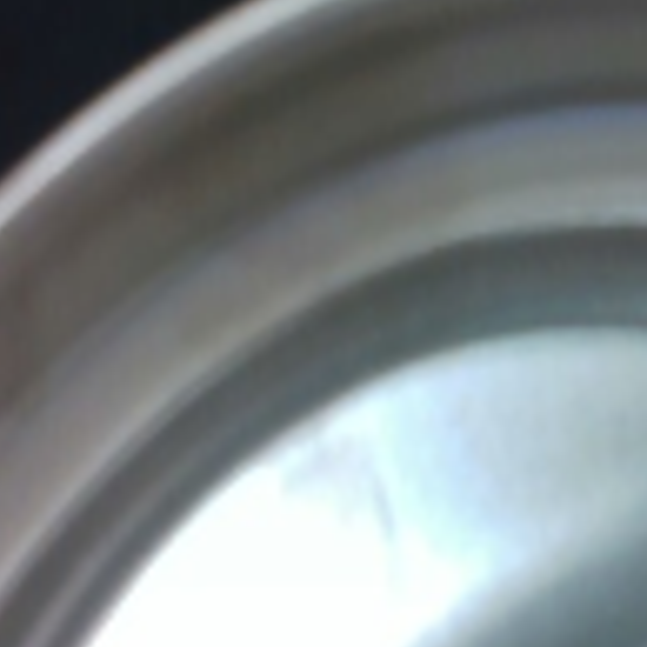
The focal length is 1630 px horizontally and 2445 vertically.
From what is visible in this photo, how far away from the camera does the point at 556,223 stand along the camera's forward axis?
13.1 cm

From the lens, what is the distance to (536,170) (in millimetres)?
131

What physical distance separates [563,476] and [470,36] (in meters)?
0.03

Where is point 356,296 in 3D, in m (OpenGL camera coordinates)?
(0.003, 0.001, -0.132)

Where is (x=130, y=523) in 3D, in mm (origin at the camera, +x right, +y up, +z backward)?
(-15, -11, -133)

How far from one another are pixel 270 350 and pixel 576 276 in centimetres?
2.5

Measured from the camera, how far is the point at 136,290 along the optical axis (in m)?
0.13

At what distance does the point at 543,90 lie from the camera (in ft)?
0.42

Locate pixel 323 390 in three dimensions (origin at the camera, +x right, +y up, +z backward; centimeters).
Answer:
(0.0, -0.4, -13.3)

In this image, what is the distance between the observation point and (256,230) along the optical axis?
0.13m

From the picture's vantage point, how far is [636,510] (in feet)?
0.43

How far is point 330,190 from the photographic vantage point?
130 mm

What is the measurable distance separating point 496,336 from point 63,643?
0.04 metres

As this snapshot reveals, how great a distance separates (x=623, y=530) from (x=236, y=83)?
0.04m

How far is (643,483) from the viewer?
0.13 meters

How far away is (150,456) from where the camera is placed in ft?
0.43

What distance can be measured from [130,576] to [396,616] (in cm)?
2.1
